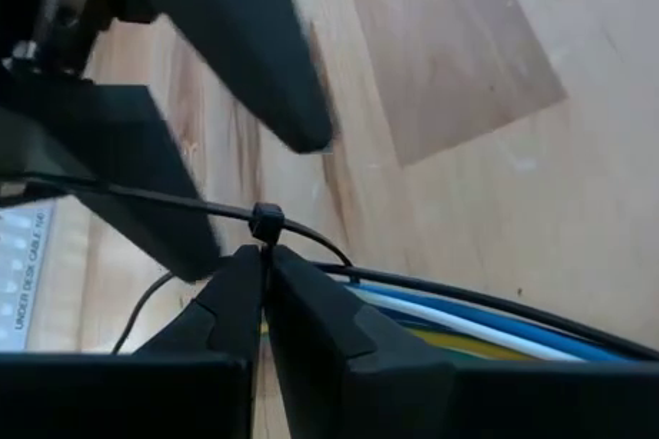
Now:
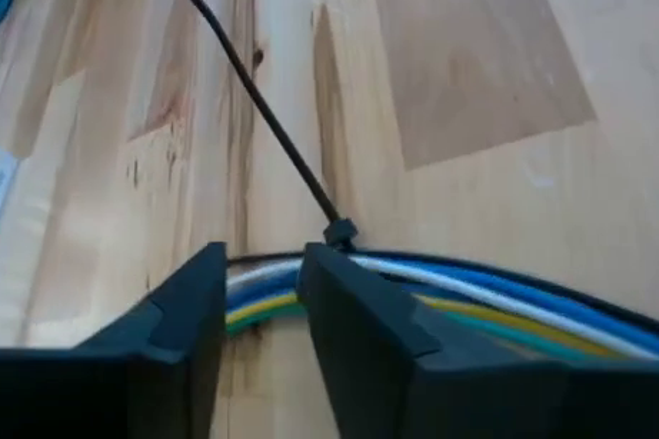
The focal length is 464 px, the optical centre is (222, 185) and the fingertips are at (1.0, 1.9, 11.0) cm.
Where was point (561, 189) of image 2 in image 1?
[539, 170]
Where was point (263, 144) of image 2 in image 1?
[270, 158]
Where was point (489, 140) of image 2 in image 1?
[472, 130]
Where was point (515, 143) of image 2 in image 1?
[495, 131]
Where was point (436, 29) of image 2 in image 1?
[415, 31]
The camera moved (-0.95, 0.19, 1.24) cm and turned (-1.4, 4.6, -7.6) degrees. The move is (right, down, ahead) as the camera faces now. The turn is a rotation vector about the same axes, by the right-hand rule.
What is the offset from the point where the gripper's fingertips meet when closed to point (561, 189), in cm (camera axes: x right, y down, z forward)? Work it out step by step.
In image 1: (539, 170)
Lens distortion: small
With the camera's turn undone = (539, 170) rotated by (1.4, -4.6, 7.6) degrees = (487, 197)
Disparity in x = 487 - 561 = -74 px
Pixels from centre = 487 - 222 = 265 px
Depth = (focal length * move right - pixels from centre * move ahead) / disparity = (464 * (-0.95) - 265 * 1.24) / (-74) = (-440.8 - 328.6) / (-74) = -769.4 / (-74) = 10.4 cm
Right of the camera = (x - centre x) * depth / focal length = (561 - 222) * 10.4 / 464 = 7.6 cm
Down from the camera = (y - centre y) * depth / focal length = (189 - 185) * 10.4 / 464 = 0.1 cm
Offset = (right, down, depth) - fingertips = (7.6, 0.1, 10.4) - (1.0, 1.9, 11.0) = (6.6, -1.8, -0.6) cm
Would the fingertips close on that exact spot? no
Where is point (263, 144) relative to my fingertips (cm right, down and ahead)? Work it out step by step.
In image 1: (270, 158)
Lens distortion: small
With the camera's turn undone = (270, 158) rotated by (1.4, -4.6, 7.6) degrees = (237, 151)
Disparity in x = 237 - 263 = -26 px
Pixels from centre = 237 - 222 = 15 px
Depth = (focal length * move right - pixels from centre * move ahead) / disparity = (464 * (-0.95) - 15 * 1.24) / (-26) = (-440.8 - 18.6) / (-26) = -459.4 / (-26) = 17.7 cm
Right of the camera = (x - centre x) * depth / focal length = (263 - 222) * 17.7 / 464 = 1.6 cm
Down from the camera = (y - centre y) * depth / focal length = (144 - 185) * 17.7 / 464 = -1.6 cm
Offset = (right, down, depth) - fingertips = (1.6, -1.6, 17.7) - (1.0, 1.9, 11.0) = (0.6, -3.5, 6.7) cm
Would the fingertips close on that exact spot? no
